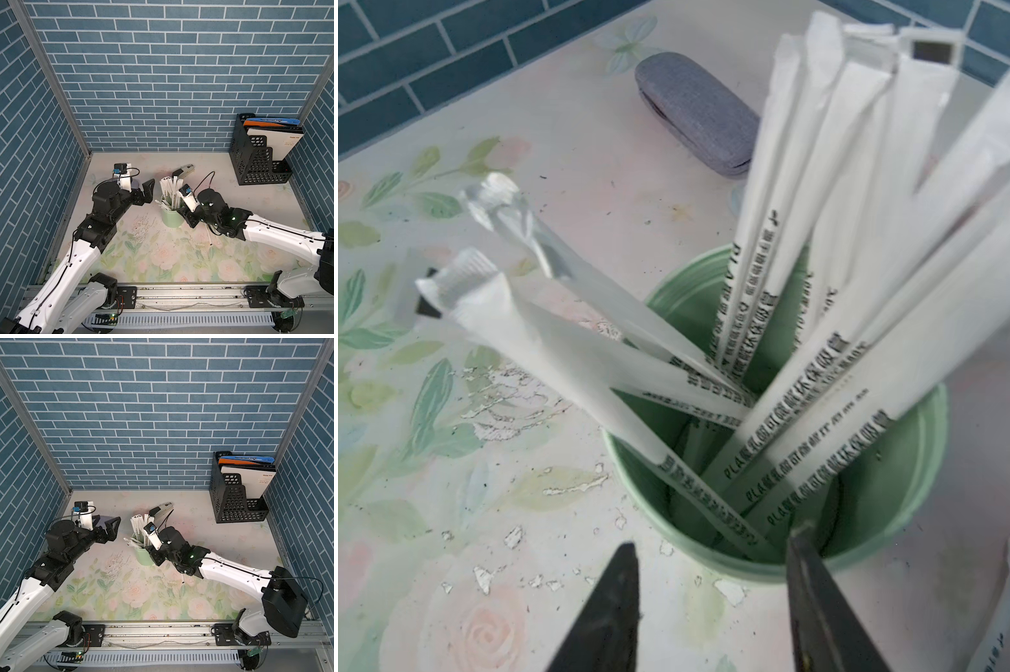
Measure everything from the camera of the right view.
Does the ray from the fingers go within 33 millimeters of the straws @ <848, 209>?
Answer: No.
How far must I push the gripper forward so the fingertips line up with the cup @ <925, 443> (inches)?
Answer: 1.6 inches.
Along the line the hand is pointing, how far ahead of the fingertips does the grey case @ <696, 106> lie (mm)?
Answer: 364 millimeters.
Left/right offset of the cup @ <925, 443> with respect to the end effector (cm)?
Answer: Right: 6.8 centimeters.
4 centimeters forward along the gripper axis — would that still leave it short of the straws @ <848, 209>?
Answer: Yes.
